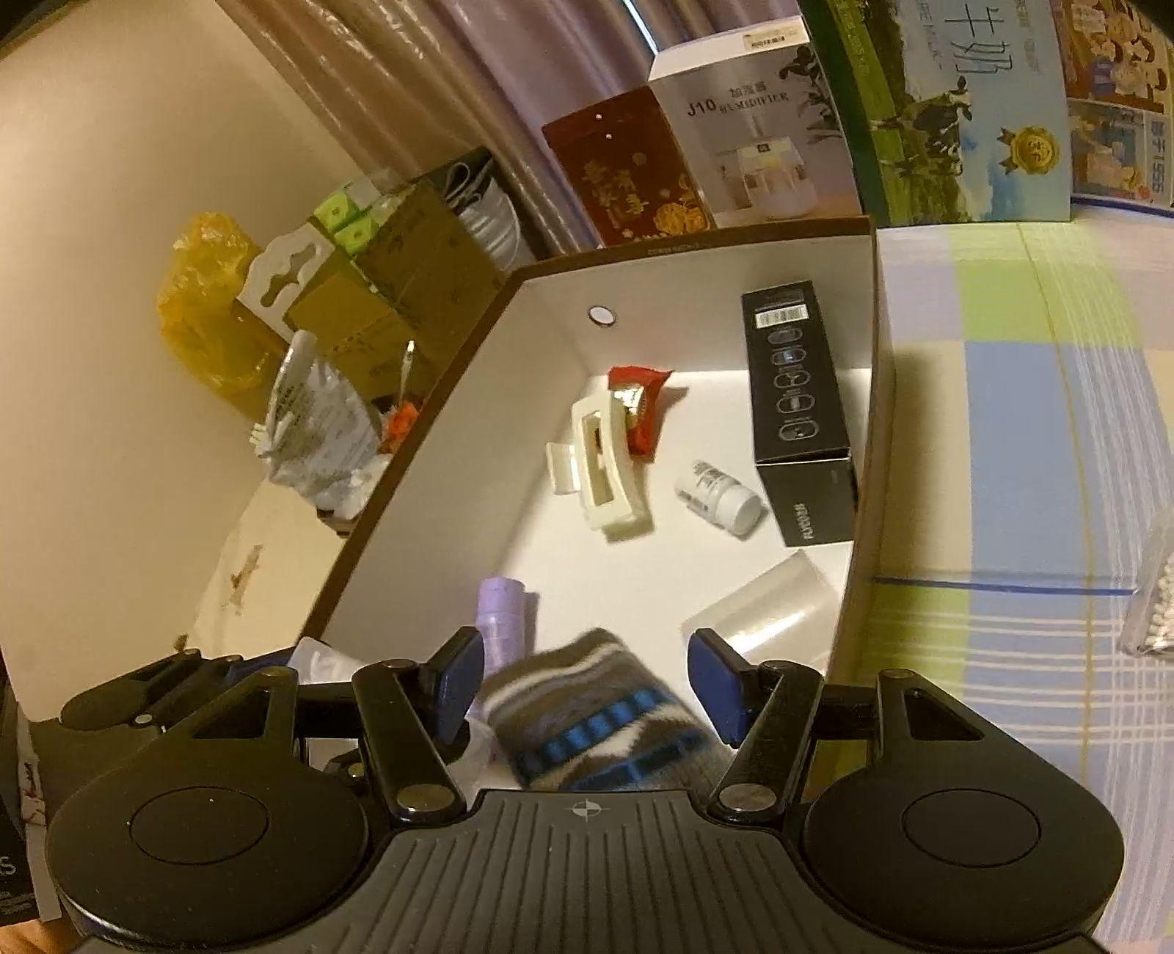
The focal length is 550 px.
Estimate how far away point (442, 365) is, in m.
1.079
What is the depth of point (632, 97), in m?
0.362
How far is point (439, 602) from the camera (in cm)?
33.1
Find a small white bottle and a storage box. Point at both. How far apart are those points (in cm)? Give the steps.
Small white bottle: at (706, 492), depth ~ 30.0 cm
Storage box: at (800, 432), depth ~ 22.6 cm
Difference across the image ~ 3.6 cm
Depth difference = 30.0 - 22.6 = 7.4 cm
Total distance = sqrt(difference across the image**2 + depth difference**2) = sqrt(3.6**2 + 7.4**2) = 8.2 cm
